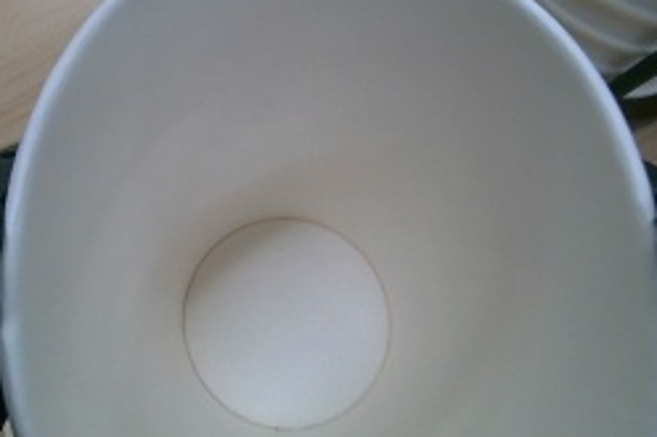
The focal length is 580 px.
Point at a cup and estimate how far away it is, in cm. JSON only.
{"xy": [287, 329], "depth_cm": 15.1}
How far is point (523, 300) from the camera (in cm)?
8.9
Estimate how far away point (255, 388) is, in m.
0.144
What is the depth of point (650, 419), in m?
0.067
